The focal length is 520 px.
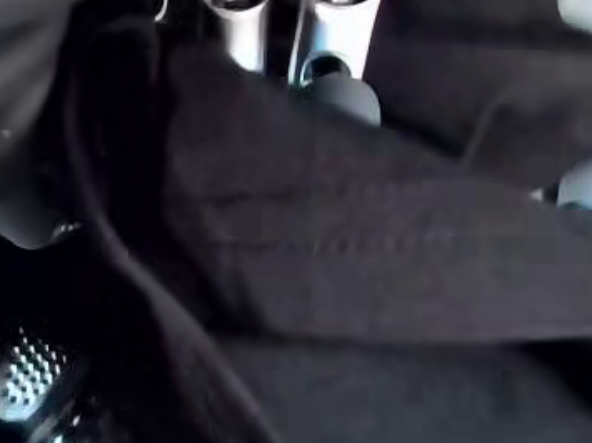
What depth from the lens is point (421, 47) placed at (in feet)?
0.36

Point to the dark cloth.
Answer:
(394,272)

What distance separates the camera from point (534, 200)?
0.242 ft

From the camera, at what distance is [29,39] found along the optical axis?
7.9cm

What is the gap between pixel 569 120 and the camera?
12.5 cm

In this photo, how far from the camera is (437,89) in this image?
112mm
